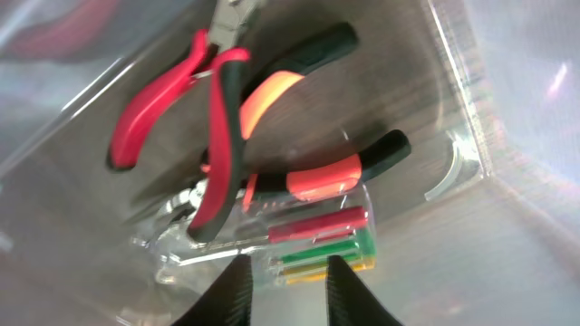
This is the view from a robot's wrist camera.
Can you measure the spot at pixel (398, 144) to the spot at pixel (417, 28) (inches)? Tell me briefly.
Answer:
The distance from the spot at pixel (398, 144) to the spot at pixel (417, 28) is 2.1 in.
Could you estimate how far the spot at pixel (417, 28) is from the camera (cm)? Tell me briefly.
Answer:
The spot at pixel (417, 28) sits 12.7 cm from the camera.
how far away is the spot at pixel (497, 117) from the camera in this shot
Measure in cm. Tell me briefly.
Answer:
In this image, the depth of the spot at pixel (497, 117) is roughly 15.1 cm.
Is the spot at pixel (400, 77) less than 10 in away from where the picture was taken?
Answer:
Yep.
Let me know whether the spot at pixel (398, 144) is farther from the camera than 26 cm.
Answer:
Nope.
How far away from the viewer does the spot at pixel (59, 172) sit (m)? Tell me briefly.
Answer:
The distance between the lens and the spot at pixel (59, 172) is 0.164 m.
